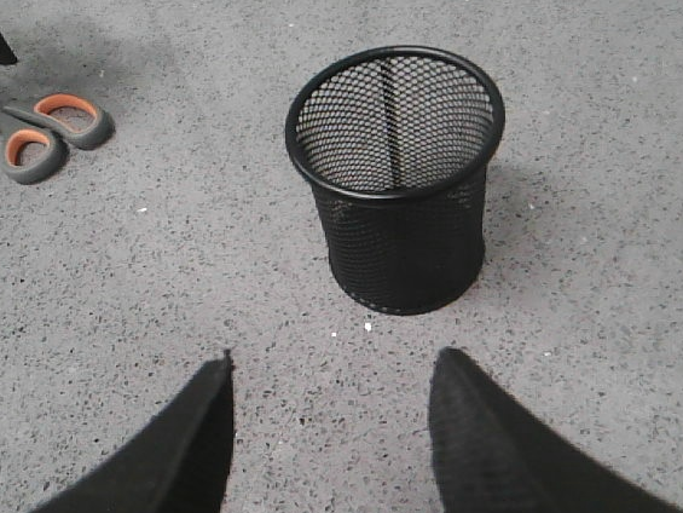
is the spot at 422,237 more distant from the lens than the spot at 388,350 No
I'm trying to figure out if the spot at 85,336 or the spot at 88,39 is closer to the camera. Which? The spot at 85,336
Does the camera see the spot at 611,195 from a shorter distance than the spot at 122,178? Yes
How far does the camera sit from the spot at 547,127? 35.4 centimeters
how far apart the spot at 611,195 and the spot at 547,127 6.0 centimeters
